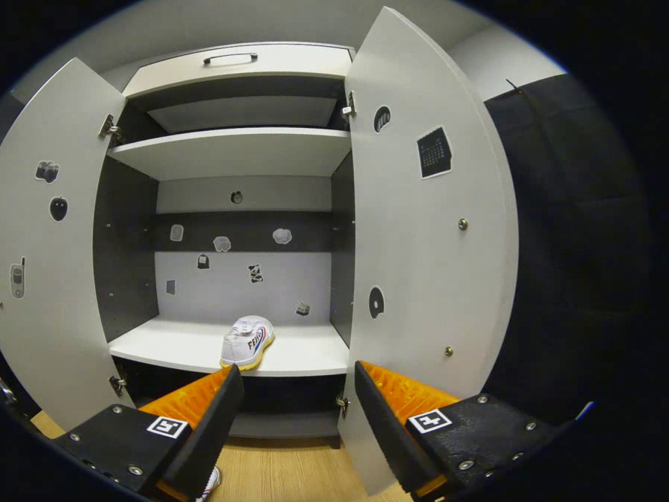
How far from the camera would you say the spot at [395, 401] is? Reply in plain English.
About 98 millimetres.
The spot at [302, 285] or the spot at [118, 297]: which one is farther away from the camera? Reply in plain English.
That's the spot at [302, 285].
Of the two, the spot at [372, 309] and the spot at [447, 290], which is closest to the camera? Reply in plain English.
That's the spot at [447, 290].
depth of the spot at [217, 324]
Reply in plain English.
Around 532 millimetres.
I want to know how far the spot at [168, 412] is from the camera. Reply in plain English.
Its depth is about 67 millimetres.
Estimate the true distance between the spot at [372, 309] and the spot at [447, 290]. Reply in plain English.
144 millimetres
How far is the spot at [168, 412] to the spot at [395, 401]? Reply in plain English.
About 115 millimetres, straight-line.
